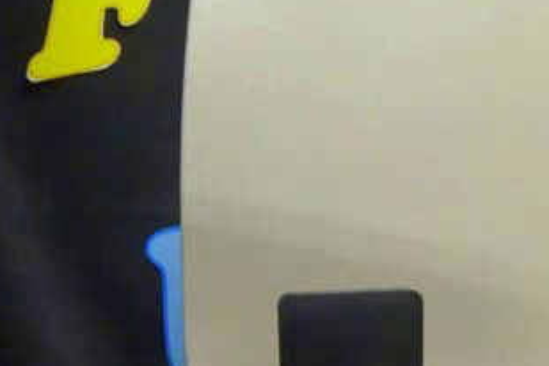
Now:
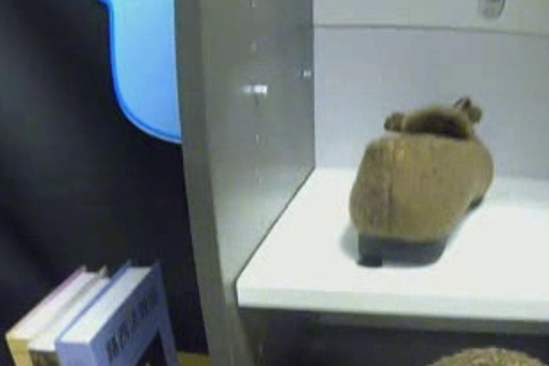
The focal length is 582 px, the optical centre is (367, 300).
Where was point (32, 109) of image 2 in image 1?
[89, 360]
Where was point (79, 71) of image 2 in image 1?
[132, 339]
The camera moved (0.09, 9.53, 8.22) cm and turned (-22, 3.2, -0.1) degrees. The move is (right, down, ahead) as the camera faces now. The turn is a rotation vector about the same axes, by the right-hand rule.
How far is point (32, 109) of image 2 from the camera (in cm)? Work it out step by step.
In image 1: (89, 360)
Lens distortion: too large to triangulate
Estimated depth ≈ 61.5 cm
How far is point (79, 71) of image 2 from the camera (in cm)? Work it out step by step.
In image 1: (132, 339)
Lens distortion: too large to triangulate
Estimated depth ≈ 60.5 cm
